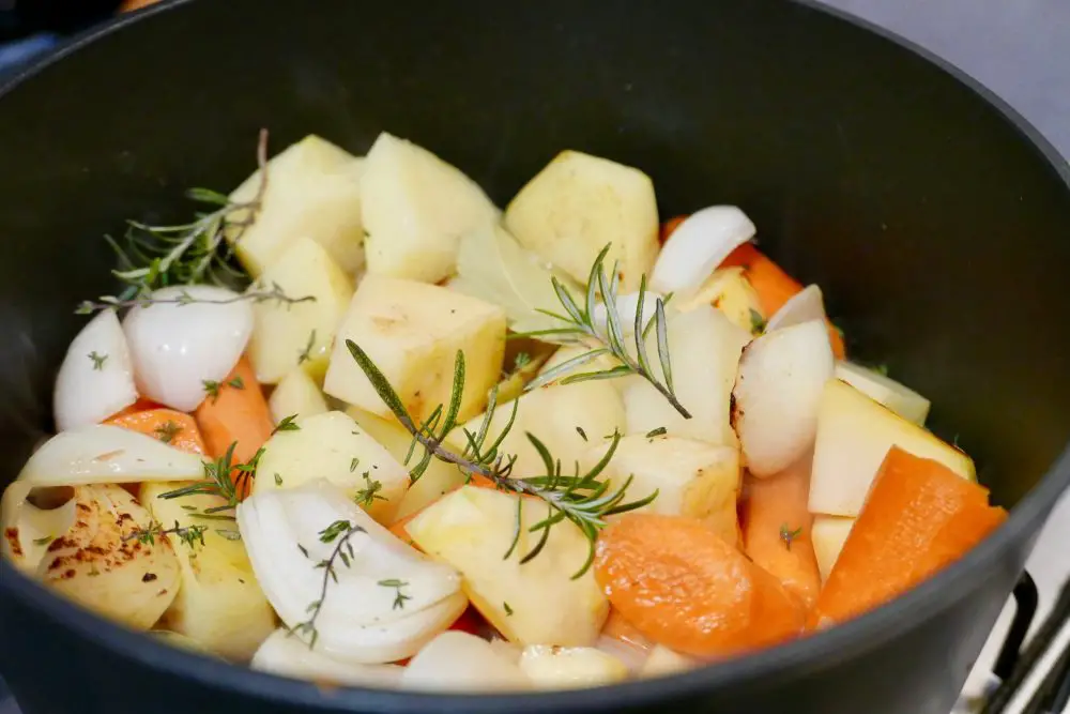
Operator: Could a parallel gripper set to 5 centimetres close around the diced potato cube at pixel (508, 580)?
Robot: yes
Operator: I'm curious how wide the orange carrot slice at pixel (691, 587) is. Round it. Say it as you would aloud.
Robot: three centimetres
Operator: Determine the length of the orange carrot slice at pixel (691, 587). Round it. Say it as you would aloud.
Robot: five centimetres
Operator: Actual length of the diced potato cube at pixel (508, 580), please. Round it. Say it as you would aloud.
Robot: five centimetres
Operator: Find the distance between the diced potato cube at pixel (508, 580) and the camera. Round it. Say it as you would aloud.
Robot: thirty-six centimetres
